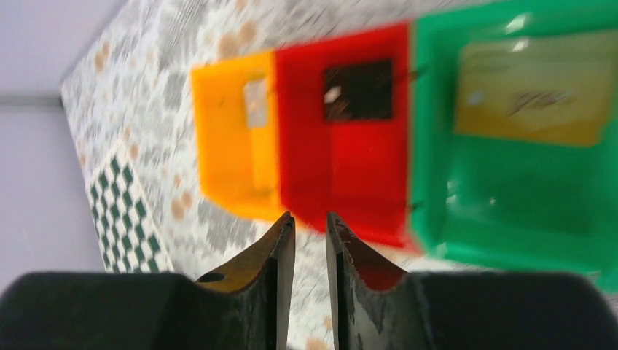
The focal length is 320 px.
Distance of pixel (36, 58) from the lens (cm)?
64.1 centimetres
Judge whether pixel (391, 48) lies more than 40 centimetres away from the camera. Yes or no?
No
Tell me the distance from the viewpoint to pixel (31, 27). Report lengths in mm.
548 millimetres
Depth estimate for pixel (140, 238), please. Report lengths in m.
0.636 metres
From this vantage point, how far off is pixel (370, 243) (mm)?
284 millimetres
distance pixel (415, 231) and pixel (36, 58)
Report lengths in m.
0.815 metres
